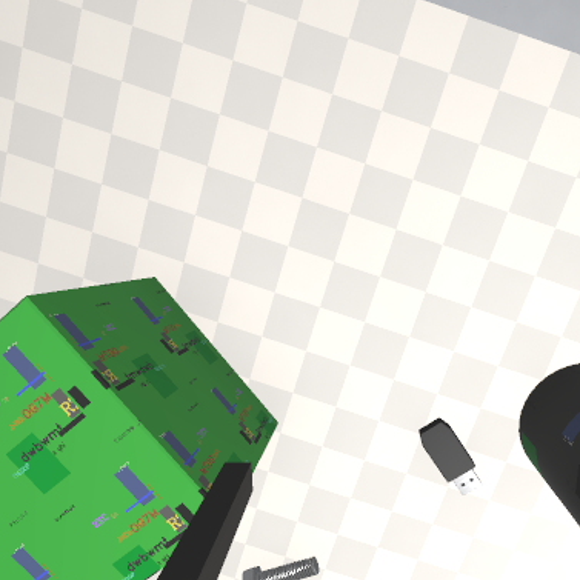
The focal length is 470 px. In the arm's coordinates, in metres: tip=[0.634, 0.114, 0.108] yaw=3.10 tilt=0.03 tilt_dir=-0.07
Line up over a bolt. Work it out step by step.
Bolt: pixel (276, 576)
Where the gripper would land: (394, 379)
Gap right in the picture ≈ -0.064 m
Gap up in the picture ≈ -0.113 m
Picture right, in the arm's axes = (cos(yaw), sin(yaw)) = (cos(3.10), sin(3.10)) = (-0.999, 0.042)
Picture up, in the arm's axes = (-sin(yaw), cos(yaw)) = (-0.042, -0.999)
Move = gap right × picture right + gap up × picture up = -0.064 × (-0.999, 0.042) + (-0.113) × (-0.042, -0.999) = (0.069, 0.110) m
Goal = tip + move = (0.634, 0.114) + (0.069, 0.110) = (0.703, 0.224) m
Length of the move = √(0.069² + 0.110²) = 0.130 m
Lined up before the move (within 0.02 m)? 0.130 ≥ 0.02, so no
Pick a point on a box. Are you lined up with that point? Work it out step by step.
Box: pixel (60, 457)
Where the gripper would land: (394, 379)
Gap right in the picture ≈ -0.119 m
Gap up in the picture ≈ -0.003 m
Picture right, in the arm's axes = (cos(yaw), sin(yaw)) = (cos(3.10), sin(3.10)) = (-0.999, 0.042)
Picture up, in the arm's axes = (-sin(yaw), cos(yaw)) = (-0.042, -0.999)
Move = gap right × picture right + gap up × picture up = -0.119 × (-0.999, 0.042) + (-0.003) × (-0.042, -0.999) = (0.119, -0.002) m
Goal = tip + move = (0.634, 0.114) + (0.119, -0.002) = (0.753, 0.112) m
Length of the move = √(0.119² + (-0.002)²) = 0.119 m
Lined up (within 0.02 m)? 0.119 ≥ 0.02, so no
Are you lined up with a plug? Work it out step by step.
Plug: pixel (450, 456)
Where the gripper would land: (394, 379)
Gap right in the picture ≈ 0.030 m
Gap up in the picture ≈ -0.039 m
Picture right, in the arm's axes = (cos(yaw), sin(yaw)) = (cos(3.10), sin(3.10)) = (-0.999, 0.042)
Picture up, in the arm's axes = (-sin(yaw), cos(yaw)) = (-0.042, -0.999)
Move = gap right × picture right + gap up × picture up = 0.030 × (-0.999, 0.042) + (-0.039) × (-0.042, -0.999) = (-0.028, 0.040) m
Goal = tip + move = (0.634, 0.114) + (-0.028, 0.040) = (0.606, 0.154) m
Length of the move = √((-0.028)² + 0.040²) = 0.049 m
Lined up (within 0.02 m)? 0.049 ≥ 0.02, so no
